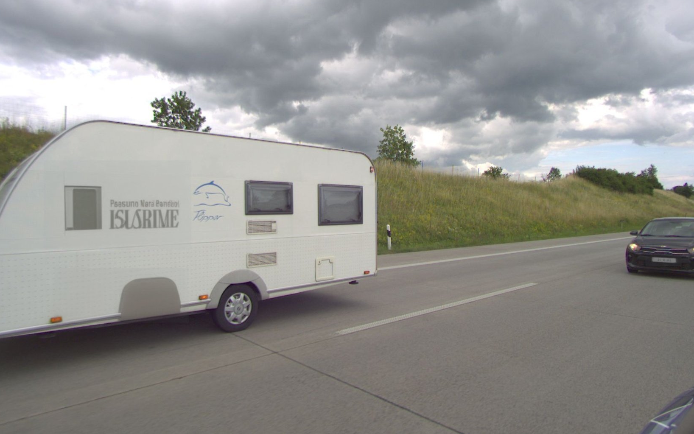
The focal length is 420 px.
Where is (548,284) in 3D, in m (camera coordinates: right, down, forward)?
(4.29, 1.38, 9.22)

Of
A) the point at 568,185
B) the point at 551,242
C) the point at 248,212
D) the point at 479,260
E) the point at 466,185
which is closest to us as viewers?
the point at 248,212

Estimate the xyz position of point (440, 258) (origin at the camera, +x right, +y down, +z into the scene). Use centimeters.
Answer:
(311, 134, 1432)

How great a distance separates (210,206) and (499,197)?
128 feet

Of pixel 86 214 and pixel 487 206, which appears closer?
pixel 86 214

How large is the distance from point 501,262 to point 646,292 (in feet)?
16.5

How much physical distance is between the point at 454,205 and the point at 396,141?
15.9m

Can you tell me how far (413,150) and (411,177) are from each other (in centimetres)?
1432

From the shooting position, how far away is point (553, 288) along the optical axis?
864cm

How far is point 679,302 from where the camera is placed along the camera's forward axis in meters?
7.45

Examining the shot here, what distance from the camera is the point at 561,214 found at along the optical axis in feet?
141

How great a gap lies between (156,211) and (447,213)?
2568 centimetres

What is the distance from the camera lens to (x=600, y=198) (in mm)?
65731

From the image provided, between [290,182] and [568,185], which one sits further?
[568,185]

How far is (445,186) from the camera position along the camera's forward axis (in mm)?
36321

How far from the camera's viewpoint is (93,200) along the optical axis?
13.6 ft

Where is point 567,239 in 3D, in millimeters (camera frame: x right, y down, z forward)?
(12647, 1266, 24840)

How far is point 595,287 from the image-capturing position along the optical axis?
29.2 ft

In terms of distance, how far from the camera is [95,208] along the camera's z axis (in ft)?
13.7

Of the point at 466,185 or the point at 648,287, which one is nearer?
the point at 648,287

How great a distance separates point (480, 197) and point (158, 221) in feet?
117

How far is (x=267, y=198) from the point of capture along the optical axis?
5.66 metres

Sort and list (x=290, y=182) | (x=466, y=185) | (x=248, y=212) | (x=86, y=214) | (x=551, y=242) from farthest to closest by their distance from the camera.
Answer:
(x=466, y=185), (x=551, y=242), (x=290, y=182), (x=248, y=212), (x=86, y=214)
